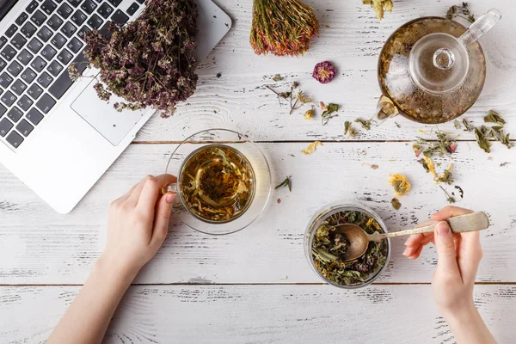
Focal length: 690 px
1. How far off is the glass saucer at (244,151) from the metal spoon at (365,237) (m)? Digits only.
0.179
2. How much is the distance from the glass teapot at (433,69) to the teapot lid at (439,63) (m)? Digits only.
0.009
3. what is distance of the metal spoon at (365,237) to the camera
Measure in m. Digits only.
0.818
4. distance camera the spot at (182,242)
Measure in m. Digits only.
0.864
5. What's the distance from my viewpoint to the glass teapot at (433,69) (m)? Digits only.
0.766
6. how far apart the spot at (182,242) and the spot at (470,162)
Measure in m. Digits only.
0.372
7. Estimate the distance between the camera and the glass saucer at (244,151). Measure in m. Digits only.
0.849
